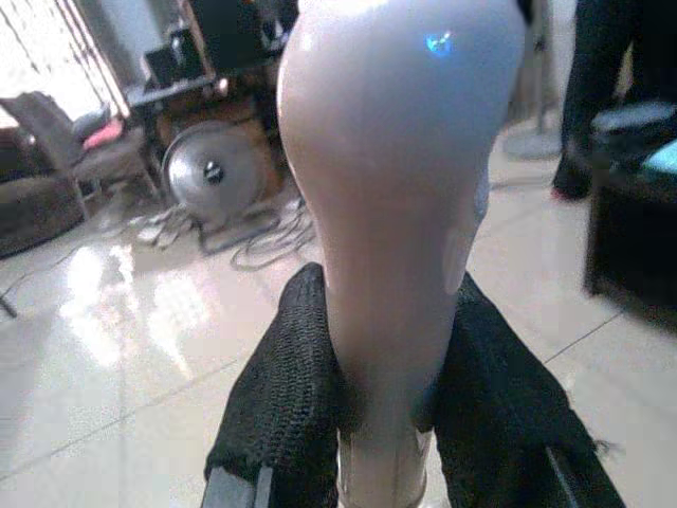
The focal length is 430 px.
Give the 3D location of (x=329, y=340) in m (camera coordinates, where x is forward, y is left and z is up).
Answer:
(0.065, 0.002, -0.013)

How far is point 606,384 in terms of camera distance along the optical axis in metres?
0.90

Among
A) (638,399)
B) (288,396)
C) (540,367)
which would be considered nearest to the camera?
(288,396)

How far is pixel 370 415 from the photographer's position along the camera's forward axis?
7.0 centimetres

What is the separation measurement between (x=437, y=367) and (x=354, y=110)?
0.144 ft

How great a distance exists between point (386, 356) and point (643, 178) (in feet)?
3.32

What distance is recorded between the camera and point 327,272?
67 millimetres

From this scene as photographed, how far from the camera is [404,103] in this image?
6.8 centimetres

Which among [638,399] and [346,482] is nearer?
[346,482]

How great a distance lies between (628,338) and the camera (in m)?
0.98

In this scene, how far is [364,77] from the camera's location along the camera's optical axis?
0.07m

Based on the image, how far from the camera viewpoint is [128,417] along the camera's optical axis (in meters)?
1.14

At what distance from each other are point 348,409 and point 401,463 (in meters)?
0.03

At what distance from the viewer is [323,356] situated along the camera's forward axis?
0.06m

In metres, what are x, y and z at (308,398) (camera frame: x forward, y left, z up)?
(0.056, 0.004, -0.019)

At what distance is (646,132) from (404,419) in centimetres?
114.5

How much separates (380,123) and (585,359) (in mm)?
1071

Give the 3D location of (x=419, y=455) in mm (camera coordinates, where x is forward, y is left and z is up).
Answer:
(96, -17, -45)

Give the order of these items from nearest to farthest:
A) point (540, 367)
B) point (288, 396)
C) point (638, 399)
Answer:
point (288, 396) → point (540, 367) → point (638, 399)

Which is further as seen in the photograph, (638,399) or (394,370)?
(638,399)

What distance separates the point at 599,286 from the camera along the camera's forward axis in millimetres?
1092

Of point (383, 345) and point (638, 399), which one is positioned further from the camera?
point (638, 399)
